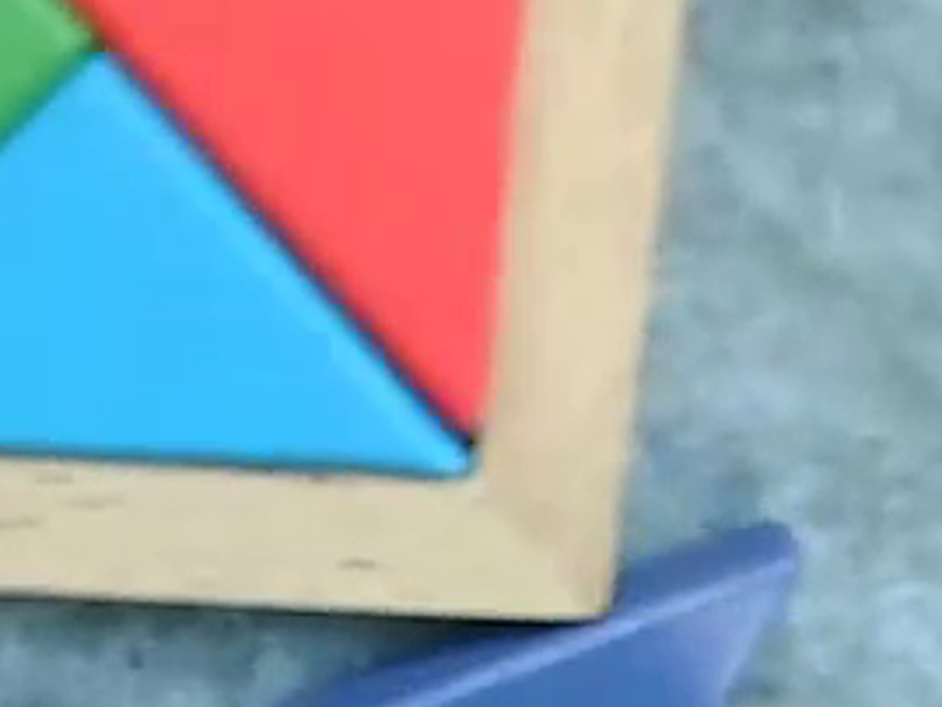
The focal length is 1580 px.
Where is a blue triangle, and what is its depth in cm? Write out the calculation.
Pixel: (96, 302)
Opposite edges: (97, 454), (117, 63)
Size in the image = sqrt((117 - 97)^2 + (454 - 63)^2) = 392 px
True size ≈ 2.4 cm
Distance = focal length * true size / size in the image = 1580 * 2.4 / 392 = 9.7 cm
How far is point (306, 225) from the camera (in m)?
0.095
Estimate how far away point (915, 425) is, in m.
0.106
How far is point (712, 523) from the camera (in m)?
0.109
